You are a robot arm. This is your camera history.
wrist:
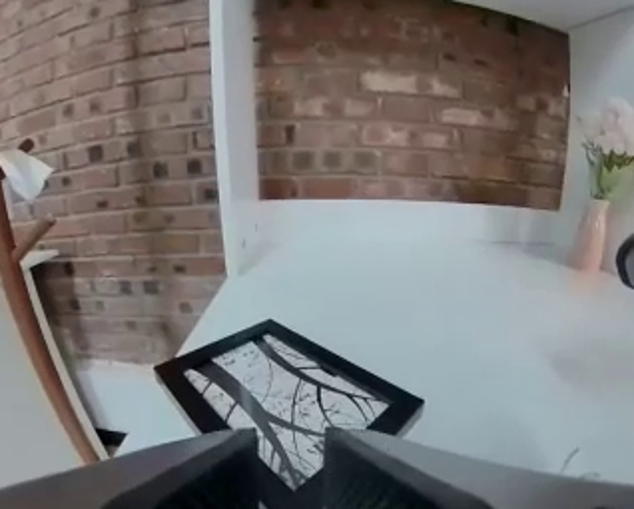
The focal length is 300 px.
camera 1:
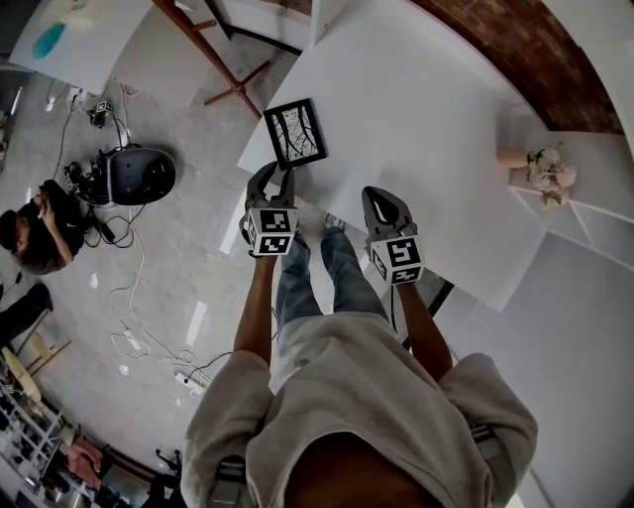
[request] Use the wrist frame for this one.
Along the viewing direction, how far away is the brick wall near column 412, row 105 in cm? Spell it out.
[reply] Sixty-two centimetres
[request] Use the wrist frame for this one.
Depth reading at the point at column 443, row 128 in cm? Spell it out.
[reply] Sixty-four centimetres
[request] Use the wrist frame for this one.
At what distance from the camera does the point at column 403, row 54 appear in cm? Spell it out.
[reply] Fifty-nine centimetres
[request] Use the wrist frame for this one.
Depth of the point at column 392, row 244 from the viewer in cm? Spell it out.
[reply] Sixty centimetres
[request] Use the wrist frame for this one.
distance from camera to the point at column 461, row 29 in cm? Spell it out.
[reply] Fifty-seven centimetres
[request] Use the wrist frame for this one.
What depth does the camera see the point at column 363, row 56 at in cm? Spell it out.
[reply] Fifty-nine centimetres
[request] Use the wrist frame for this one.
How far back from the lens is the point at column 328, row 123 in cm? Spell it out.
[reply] Sixty-three centimetres
